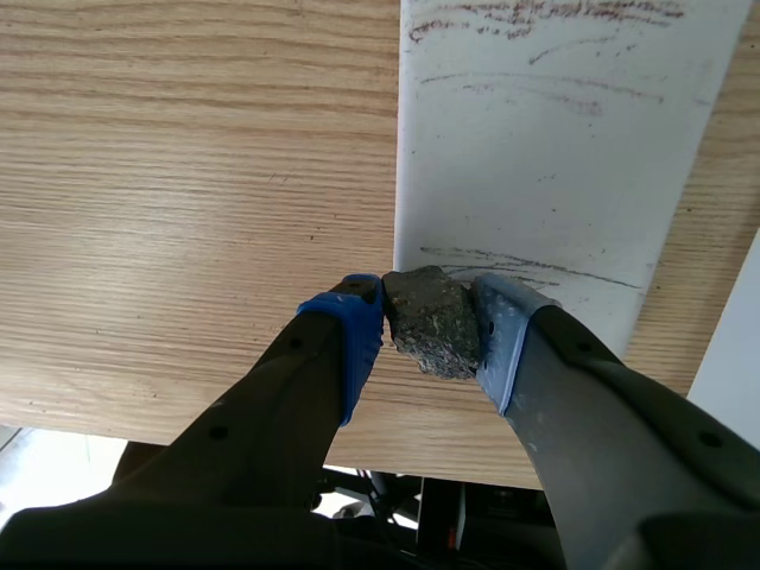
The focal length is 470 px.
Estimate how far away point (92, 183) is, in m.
0.125
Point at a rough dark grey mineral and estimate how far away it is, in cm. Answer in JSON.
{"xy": [429, 308], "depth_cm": 12.1}
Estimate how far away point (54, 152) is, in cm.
12.1
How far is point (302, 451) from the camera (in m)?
0.094
